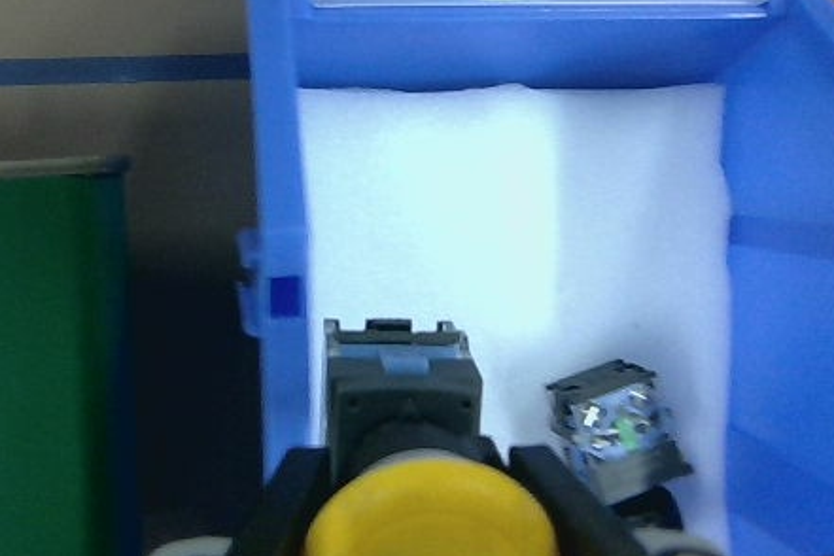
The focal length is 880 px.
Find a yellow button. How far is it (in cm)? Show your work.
Pixel: (437, 541)
Edge pixels: (307, 543), (555, 543)
Apparent size = 555 − 307 = 248 px
Actual size ≈ 3.6 cm
Depth = focal length × actual size ÷ apparent size = 880 × 3.6 ÷ 248 = 12.8 cm
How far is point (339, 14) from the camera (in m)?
0.283
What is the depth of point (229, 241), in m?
0.345
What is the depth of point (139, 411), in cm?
34.0
